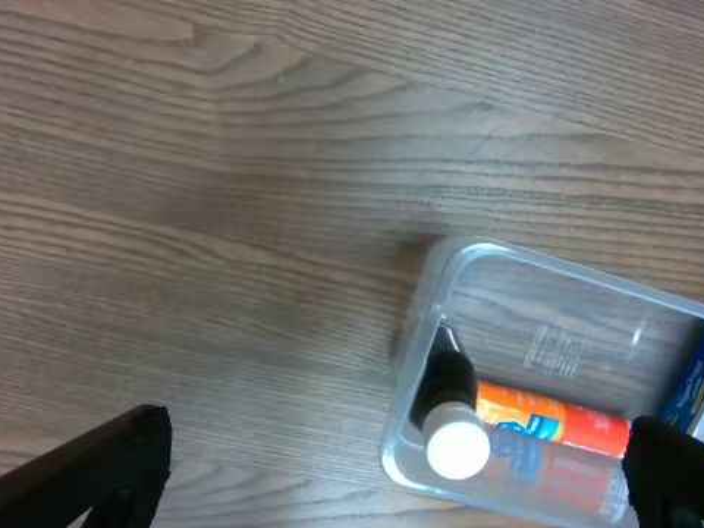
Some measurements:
> Do I correct left or right to get aligned with the container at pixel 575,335?
right
> How far are the pincers' tips from the orange tube at pixel 527,412 (centimeters)?
24.5
> is the bottle at pixel 445,418 left of the jaws
Answer yes or no.
no
> 6 cm forward along the gripper axis — would that still leave it short of the bottle at pixel 445,418? Answer yes or no.
yes
